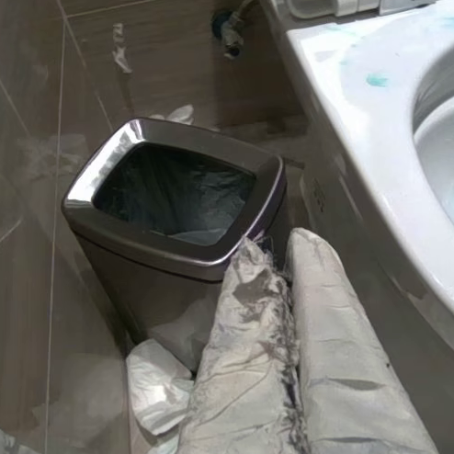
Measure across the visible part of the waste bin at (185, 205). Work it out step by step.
Real span ~ 24.0 cm
Endpoints: (113, 303), (234, 139)
Apparent span = sqrt((234 - 113)**2 + (303 - 139)**2) = 204 px
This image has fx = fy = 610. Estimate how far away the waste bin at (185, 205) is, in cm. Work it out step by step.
Distance from the camera = focal length * real span / apparent span = 610 * 24.0 / 204 = 71.8 cm
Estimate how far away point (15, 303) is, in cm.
48.7
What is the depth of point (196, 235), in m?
0.775
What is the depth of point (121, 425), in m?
0.723
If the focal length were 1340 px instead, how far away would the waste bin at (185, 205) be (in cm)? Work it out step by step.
Distance from the camera = focal length * real span / apparent span = 1340 * 24.0 / 204 = 157.6 cm
